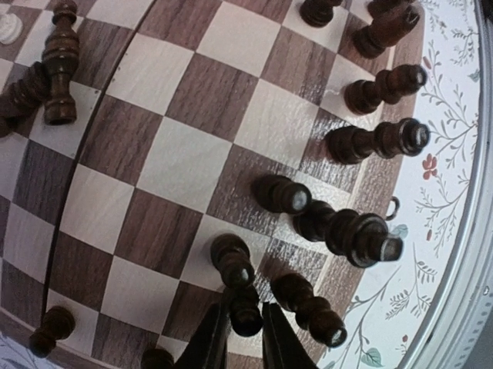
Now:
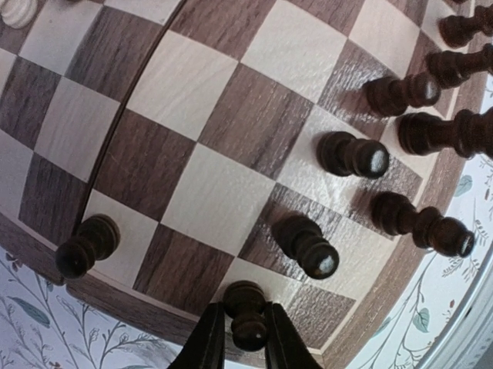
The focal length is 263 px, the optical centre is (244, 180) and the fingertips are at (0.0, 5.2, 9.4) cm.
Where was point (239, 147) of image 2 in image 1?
[145, 256]
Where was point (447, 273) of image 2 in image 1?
[391, 315]
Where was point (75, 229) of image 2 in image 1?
[42, 316]
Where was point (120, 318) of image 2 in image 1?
out of view
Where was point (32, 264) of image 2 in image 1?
[17, 339]
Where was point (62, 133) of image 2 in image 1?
[20, 246]
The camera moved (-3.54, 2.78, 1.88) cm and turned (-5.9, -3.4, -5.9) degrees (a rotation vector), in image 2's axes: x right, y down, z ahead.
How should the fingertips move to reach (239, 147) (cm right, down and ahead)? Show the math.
In image 1: (145, 256)
Lens distortion: too large to triangulate
Depth by eye ≈ 8.6 cm
Right of the camera = (x - centre x) * depth / focal length = (239 - 244) * 8.6 / 263 = -0.2 cm
Down from the camera = (y - centre y) * depth / focal length = (147 - 180) * 8.6 / 263 = -1.1 cm
Offset = (right, down, depth) - fingertips = (-0.2, -1.1, 8.6) - (0.0, 5.2, 9.4) = (-0.2, -6.3, -0.8) cm
Between the fingers? no
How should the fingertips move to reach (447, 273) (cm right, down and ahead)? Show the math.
In image 1: (391, 315)
Lens distortion: too large to triangulate
Depth by eye ≈ 13.7 cm
Right of the camera ≈ 14.1 cm
Down from the camera ≈ 6.4 cm
Offset = (right, down, depth) - fingertips = (14.1, 6.4, 13.7) - (0.0, 5.2, 9.4) = (14.1, 1.2, 4.3) cm
Between the fingers? no
